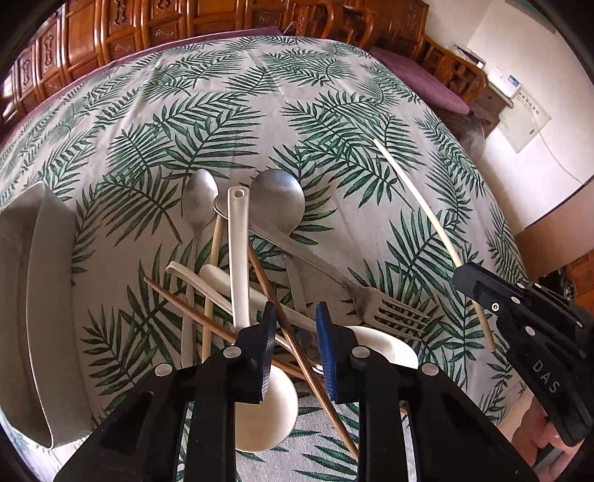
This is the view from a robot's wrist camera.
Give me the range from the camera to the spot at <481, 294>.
Approximately 10.4 cm

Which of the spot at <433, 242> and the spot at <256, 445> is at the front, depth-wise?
The spot at <256, 445>

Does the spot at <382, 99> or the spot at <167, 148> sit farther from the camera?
The spot at <382, 99>

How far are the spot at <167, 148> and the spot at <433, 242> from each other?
Approximately 27.3 cm

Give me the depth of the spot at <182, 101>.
Approximately 21.3 cm

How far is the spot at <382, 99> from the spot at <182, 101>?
Approximately 29.2 cm

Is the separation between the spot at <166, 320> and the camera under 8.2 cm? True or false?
False

